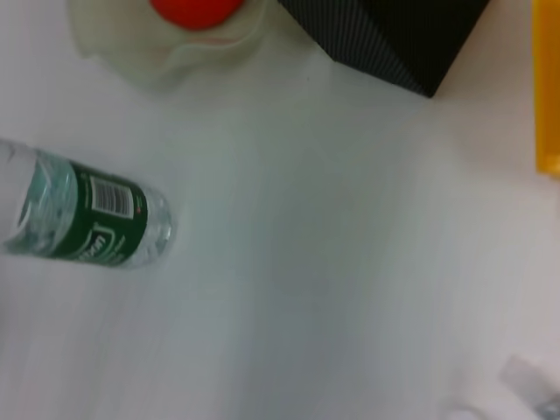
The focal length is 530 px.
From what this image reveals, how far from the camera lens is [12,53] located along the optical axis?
0.50 metres

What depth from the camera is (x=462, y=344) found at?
25.4 centimetres

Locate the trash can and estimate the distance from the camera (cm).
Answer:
[546,88], 17.0 cm

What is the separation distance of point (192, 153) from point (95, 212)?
8.8 cm

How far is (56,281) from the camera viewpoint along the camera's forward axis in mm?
411

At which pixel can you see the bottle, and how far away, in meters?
(92, 219), 0.300 meters

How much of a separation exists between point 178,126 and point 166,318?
0.440 ft

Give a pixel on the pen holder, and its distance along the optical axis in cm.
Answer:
[394, 39], 23.3 cm

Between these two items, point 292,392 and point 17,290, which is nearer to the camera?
point 292,392

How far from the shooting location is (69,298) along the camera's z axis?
0.40 metres

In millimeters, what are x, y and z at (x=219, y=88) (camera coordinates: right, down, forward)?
(-46, -84, 365)

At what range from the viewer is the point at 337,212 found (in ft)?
0.99

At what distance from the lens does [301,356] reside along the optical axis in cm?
29.5

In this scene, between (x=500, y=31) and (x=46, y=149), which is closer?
(x=500, y=31)

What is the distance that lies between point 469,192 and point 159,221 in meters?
0.19

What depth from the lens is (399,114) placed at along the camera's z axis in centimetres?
29.4

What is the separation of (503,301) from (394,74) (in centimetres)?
12.5

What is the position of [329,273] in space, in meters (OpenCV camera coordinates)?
(0.024, 0.035, 0.296)

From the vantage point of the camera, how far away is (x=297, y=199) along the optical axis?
31.6 cm

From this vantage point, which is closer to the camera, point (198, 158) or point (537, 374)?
point (537, 374)

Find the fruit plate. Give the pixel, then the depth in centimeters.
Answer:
[167, 52], 37.8 centimeters
